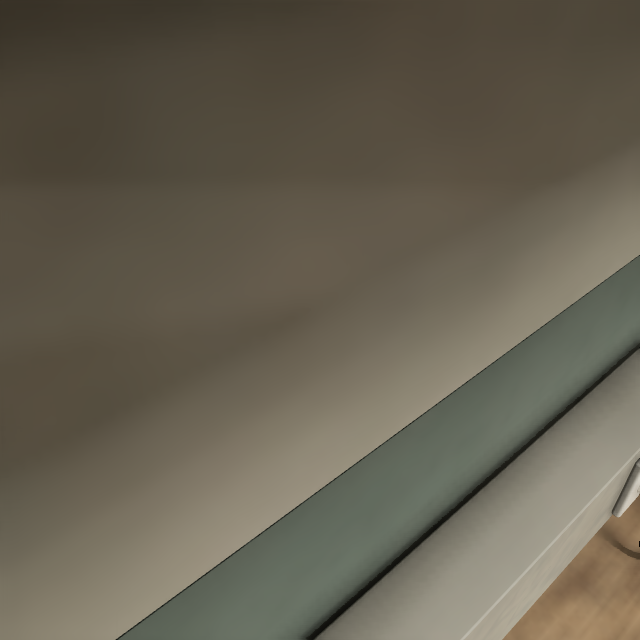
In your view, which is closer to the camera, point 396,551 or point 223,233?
point 223,233

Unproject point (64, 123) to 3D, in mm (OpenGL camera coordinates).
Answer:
(-66, 51, -148)

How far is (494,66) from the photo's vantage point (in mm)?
252

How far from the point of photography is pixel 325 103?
7.90 inches

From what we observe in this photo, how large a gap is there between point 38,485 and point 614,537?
692 millimetres

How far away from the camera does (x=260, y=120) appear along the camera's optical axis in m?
0.187

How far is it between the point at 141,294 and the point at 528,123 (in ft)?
0.707

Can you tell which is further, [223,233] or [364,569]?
[364,569]

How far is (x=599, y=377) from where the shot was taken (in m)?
0.610

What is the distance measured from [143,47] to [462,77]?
0.469 feet

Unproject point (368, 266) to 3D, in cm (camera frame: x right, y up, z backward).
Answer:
(2.2, 2.4, -26.0)

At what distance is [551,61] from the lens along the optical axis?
0.917 ft

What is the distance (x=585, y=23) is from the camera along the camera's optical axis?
0.930 feet

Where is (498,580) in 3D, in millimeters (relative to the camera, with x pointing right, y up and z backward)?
(135, -198, -434)

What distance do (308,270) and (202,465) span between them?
9.6 cm

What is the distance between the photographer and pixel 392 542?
43.8 cm

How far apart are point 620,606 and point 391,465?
0.431 metres

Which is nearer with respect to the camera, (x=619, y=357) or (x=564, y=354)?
(x=564, y=354)

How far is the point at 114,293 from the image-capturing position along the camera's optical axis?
18.1 cm

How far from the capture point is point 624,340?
1.989 feet

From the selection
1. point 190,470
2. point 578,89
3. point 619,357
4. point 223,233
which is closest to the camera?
point 223,233

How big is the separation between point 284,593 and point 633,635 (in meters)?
0.452

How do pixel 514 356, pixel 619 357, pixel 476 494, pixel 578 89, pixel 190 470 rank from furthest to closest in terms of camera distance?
pixel 619 357
pixel 476 494
pixel 514 356
pixel 578 89
pixel 190 470
